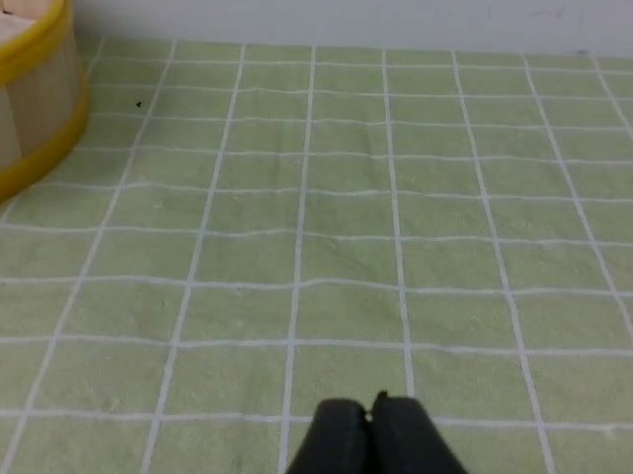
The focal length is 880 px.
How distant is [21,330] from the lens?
347 millimetres

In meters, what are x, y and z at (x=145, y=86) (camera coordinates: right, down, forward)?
(-0.102, -0.090, 0.528)

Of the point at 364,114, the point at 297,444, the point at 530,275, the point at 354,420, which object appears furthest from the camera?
the point at 364,114

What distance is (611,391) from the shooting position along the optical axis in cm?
33.6

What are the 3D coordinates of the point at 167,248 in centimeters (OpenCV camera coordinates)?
(-6.7, 0.5, 39.6)

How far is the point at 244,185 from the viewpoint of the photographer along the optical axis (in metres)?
0.443

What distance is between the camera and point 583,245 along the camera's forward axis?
414mm

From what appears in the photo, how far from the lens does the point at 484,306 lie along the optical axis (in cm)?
37.4

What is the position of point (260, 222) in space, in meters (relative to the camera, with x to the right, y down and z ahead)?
(-0.027, -0.007, 0.416)

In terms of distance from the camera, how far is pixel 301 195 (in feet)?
1.438

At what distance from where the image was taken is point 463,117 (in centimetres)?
51.6

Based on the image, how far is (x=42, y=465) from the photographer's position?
0.959 feet

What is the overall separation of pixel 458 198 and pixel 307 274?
0.333 ft

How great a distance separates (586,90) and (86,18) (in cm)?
32.8

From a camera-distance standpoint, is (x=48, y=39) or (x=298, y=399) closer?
(x=298, y=399)

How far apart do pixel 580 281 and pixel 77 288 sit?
0.218m

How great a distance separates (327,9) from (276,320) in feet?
0.940

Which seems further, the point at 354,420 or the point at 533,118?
the point at 533,118

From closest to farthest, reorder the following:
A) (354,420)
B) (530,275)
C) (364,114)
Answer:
(354,420) < (530,275) < (364,114)

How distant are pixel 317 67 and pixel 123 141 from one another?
148 mm

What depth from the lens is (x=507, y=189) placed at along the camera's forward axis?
452mm

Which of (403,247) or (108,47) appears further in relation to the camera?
(108,47)

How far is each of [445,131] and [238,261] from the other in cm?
17.1
